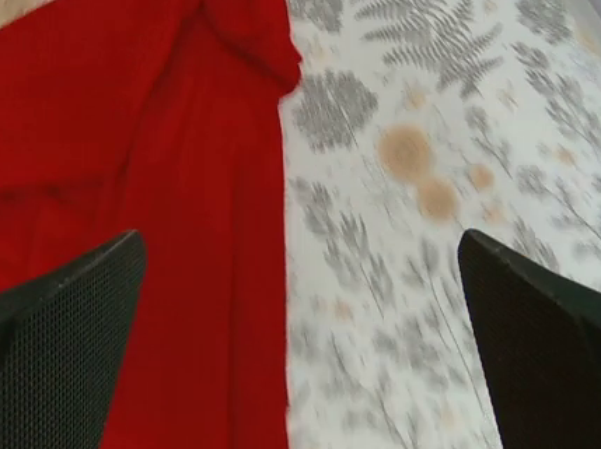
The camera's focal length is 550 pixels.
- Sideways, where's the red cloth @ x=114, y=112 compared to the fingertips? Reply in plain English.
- Just about 124 mm to the left.
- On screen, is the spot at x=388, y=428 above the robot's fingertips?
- No.
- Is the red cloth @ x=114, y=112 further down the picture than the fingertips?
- No.
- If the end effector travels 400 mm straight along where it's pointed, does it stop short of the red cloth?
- no
